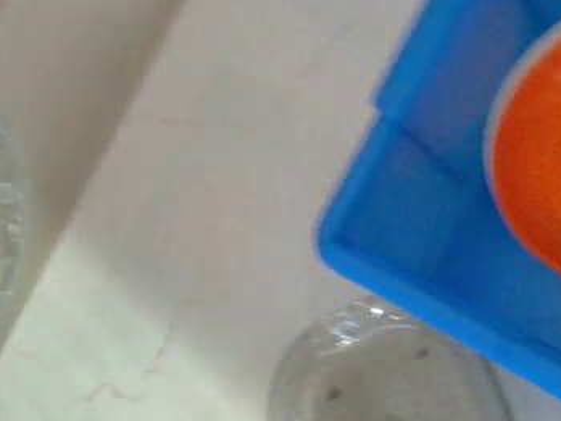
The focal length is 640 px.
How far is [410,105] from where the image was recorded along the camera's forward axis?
12.02 inches

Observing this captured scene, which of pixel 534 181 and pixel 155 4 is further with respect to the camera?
pixel 155 4

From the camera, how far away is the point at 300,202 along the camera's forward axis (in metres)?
0.45

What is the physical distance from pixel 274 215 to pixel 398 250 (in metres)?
0.14

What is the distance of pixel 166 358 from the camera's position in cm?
47.8

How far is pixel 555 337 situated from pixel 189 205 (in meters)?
0.30

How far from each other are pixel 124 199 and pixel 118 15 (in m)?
0.20

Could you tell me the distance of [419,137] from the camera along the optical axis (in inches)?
12.48

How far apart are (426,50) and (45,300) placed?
45.0cm

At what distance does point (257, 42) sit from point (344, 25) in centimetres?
8.5

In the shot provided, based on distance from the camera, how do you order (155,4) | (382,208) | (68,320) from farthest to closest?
(155,4) > (68,320) > (382,208)

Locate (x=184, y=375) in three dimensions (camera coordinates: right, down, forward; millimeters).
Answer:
(-71, 122, 462)

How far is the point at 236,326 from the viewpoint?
447 millimetres

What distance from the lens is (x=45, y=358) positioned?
1.881ft

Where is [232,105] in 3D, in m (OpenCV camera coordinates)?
(-0.039, -0.085, 0.526)

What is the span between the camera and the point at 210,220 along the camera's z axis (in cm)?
49.9

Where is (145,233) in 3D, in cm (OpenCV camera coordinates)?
(-11.5, 2.0, 54.4)

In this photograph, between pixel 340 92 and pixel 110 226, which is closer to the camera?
pixel 340 92

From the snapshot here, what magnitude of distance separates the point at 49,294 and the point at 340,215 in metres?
0.40

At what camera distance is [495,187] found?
0.33m

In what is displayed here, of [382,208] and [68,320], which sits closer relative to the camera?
[382,208]

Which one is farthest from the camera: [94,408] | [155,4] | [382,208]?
[155,4]

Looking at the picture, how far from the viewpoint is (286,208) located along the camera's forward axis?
1.493 feet
